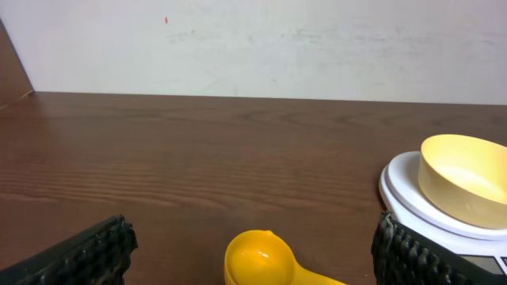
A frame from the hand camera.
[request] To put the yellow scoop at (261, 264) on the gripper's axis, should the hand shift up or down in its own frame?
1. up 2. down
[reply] 2
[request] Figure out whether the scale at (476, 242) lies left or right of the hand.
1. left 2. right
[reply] 2
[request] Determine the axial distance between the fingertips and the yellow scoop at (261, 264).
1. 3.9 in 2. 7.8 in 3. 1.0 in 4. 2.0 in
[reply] 1
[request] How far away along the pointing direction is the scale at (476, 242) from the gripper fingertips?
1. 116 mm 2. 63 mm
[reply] 1
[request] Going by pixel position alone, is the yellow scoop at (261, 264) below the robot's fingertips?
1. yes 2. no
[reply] 1
